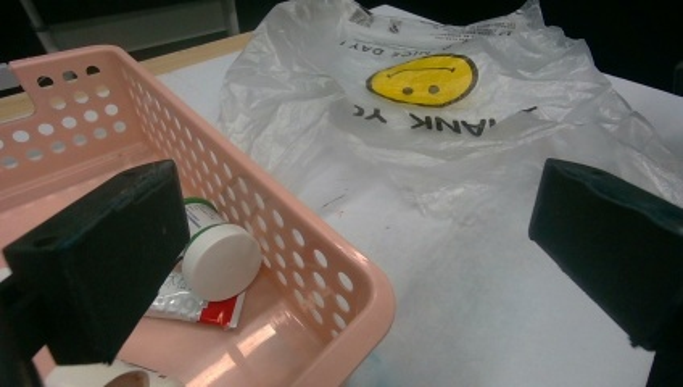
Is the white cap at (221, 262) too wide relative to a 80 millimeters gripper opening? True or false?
False

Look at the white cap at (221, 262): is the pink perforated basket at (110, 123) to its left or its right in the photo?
Left

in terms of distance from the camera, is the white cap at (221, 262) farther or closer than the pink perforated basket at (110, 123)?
Closer

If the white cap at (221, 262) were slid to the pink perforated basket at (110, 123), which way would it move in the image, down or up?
Up

